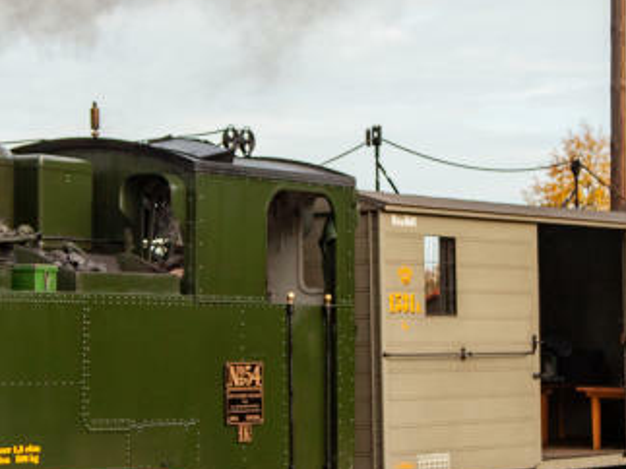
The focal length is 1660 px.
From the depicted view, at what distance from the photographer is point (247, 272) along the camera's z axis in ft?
37.5

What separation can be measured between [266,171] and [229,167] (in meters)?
0.49

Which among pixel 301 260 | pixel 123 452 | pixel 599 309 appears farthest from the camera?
pixel 599 309

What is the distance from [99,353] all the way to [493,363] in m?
4.66

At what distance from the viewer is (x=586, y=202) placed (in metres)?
45.1

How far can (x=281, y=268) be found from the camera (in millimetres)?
12072

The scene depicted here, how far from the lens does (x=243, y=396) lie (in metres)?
11.3

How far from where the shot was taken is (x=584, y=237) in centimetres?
1652

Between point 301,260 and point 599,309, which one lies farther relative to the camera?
point 599,309

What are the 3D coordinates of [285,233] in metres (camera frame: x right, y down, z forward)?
(-0.20, -0.01, 12.13)

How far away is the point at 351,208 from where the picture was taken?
12420 millimetres

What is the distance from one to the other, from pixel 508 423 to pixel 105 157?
457 centimetres

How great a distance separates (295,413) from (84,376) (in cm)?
229

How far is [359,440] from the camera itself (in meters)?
12.9

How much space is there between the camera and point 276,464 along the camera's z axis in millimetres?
11647

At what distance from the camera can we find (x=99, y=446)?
33.4ft

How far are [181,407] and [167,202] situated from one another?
1.41 meters

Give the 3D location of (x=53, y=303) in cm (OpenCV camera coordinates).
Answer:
(-155, 41, 987)

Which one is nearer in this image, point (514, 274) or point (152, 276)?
point (152, 276)

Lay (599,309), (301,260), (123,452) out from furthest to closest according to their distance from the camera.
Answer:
(599,309) → (301,260) → (123,452)

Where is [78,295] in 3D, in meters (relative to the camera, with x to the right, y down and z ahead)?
(-1.42, 0.37, 10.02)

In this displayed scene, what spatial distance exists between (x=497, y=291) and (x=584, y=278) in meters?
2.92

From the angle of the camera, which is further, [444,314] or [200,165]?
[444,314]
